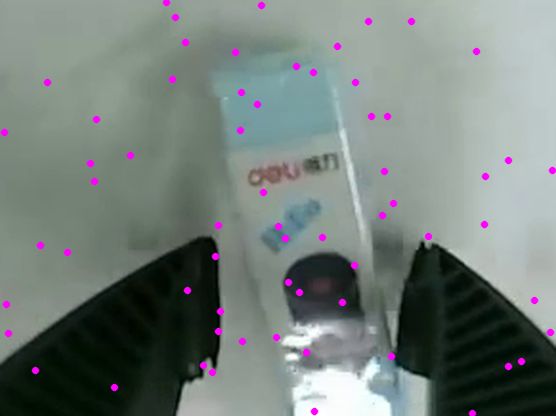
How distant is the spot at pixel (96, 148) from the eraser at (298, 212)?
around 3.5 cm
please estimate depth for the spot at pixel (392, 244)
around 14.4 cm
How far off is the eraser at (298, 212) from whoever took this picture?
around 12.9 cm
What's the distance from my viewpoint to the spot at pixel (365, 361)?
around 13.7 cm
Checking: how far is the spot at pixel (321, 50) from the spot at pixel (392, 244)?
around 3.5 cm
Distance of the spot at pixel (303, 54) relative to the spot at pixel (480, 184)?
around 3.7 cm
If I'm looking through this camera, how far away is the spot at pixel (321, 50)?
around 13.2 cm
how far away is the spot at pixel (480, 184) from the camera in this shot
around 14.1 cm
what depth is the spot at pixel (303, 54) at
around 12.9 cm
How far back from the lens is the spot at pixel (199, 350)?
around 12.2 cm
